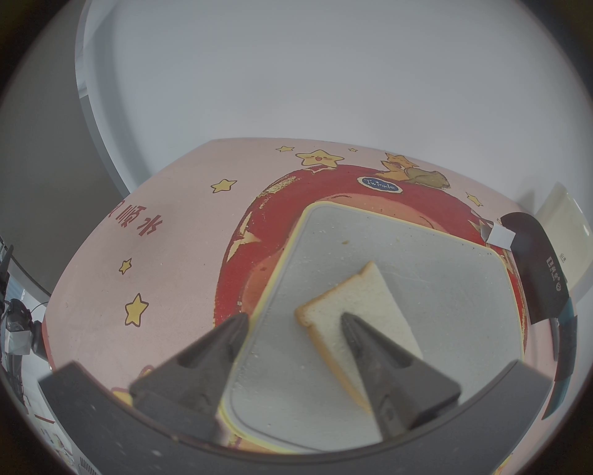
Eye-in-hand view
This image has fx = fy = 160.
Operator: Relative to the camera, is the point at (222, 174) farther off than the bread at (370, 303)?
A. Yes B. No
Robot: A.
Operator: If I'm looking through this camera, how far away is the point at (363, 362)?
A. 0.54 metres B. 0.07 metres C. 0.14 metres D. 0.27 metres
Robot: B.
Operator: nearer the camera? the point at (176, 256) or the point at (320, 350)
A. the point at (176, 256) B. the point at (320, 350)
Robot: B.
